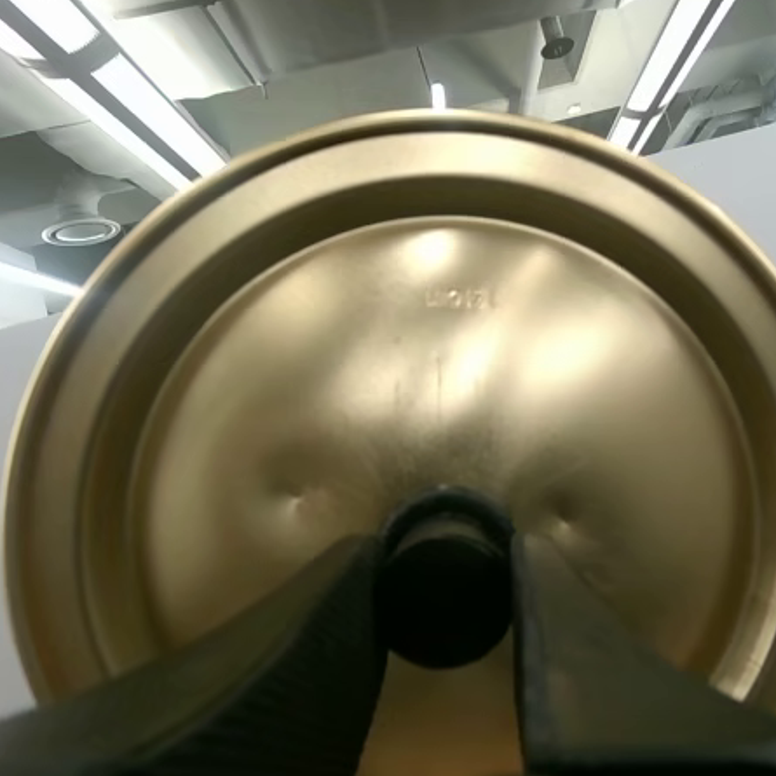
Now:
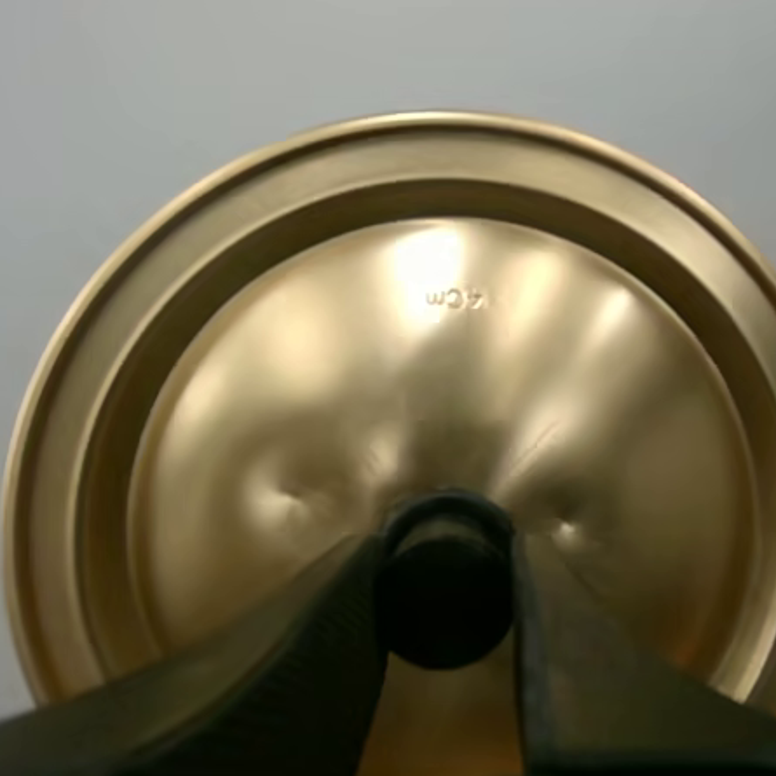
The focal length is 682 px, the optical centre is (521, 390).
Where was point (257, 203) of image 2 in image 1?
moved
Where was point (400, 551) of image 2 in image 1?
on the gripper
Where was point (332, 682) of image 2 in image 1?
on the gripper
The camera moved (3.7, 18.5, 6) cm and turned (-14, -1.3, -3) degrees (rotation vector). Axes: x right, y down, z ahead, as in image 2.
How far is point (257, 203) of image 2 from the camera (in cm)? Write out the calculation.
Same point in image 1: it moved, so can't triangulate
Depth ≈ 14.7 cm
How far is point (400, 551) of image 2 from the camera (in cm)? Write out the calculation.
Same point in image 1: it moves with the camera, so can't triangulate
Depth ≈ 11.6 cm
